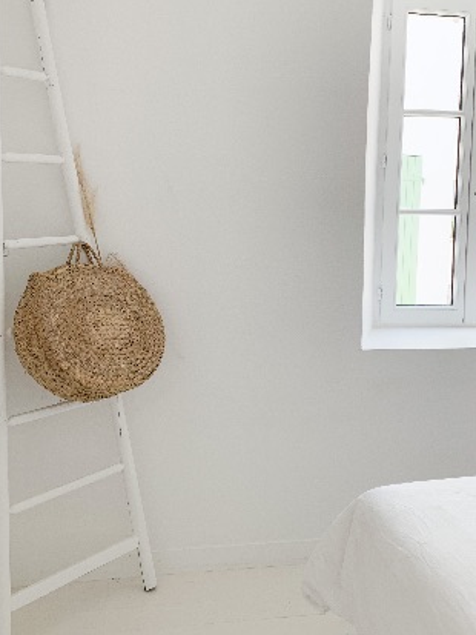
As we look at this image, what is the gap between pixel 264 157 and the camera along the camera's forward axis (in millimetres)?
2794

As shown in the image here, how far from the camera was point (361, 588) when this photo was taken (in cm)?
207

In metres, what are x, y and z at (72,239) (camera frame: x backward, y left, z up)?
(-2.63, 0.51, 0.25)

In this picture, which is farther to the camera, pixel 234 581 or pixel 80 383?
pixel 234 581

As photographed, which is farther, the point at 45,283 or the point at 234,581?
the point at 234,581

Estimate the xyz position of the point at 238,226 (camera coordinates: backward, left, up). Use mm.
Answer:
(-2818, -3, 306)

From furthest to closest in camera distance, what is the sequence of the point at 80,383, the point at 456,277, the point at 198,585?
1. the point at 456,277
2. the point at 198,585
3. the point at 80,383

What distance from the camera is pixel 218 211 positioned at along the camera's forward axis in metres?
2.80

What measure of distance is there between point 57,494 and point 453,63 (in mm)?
2209

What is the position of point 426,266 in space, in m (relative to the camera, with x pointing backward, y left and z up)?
(-3.40, -0.77, 0.21)

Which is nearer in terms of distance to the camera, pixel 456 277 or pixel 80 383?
pixel 80 383

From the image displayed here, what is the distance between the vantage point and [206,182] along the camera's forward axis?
9.10 ft

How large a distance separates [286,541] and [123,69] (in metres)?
1.70

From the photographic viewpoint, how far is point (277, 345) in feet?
9.52

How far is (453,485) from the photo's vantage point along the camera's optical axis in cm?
219

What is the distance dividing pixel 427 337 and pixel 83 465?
1.35 m

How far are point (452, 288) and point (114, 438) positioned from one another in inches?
58.9

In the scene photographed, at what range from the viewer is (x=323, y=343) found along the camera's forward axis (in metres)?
2.93

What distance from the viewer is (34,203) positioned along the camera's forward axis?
8.84 feet

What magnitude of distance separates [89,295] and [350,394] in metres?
1.03

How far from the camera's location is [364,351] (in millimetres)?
2960

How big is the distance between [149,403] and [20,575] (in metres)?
0.69

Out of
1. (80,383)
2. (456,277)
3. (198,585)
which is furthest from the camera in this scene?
(456,277)
